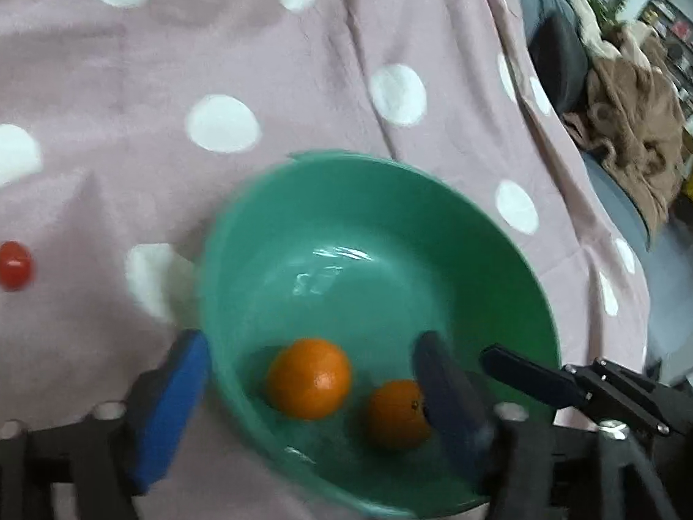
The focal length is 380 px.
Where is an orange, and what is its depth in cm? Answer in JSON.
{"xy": [308, 380], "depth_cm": 17.1}
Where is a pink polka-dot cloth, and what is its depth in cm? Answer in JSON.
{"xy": [70, 43], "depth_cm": 21.4}
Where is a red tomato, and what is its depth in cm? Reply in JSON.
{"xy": [13, 264], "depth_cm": 17.2}
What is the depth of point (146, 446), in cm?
6.8
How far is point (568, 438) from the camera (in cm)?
6.5
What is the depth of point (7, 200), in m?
0.190
